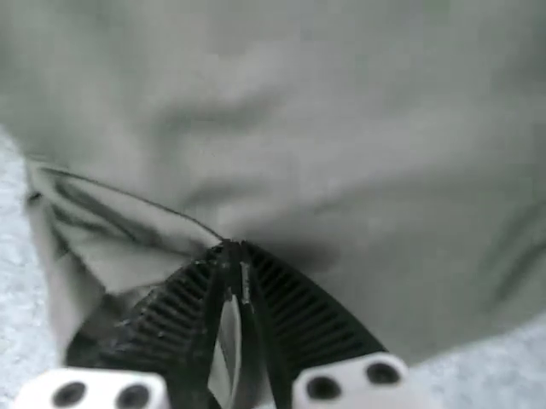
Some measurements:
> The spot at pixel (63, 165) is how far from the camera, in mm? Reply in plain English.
Looks like 120 millimetres.
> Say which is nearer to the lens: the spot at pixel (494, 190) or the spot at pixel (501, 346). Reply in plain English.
That would be the spot at pixel (494, 190).
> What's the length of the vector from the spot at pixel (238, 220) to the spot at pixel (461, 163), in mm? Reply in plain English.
roughly 70 millimetres
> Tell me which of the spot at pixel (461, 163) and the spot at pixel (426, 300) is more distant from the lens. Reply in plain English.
The spot at pixel (426, 300) is farther.
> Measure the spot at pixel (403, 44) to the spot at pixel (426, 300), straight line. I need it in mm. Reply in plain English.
I get 86 millimetres.
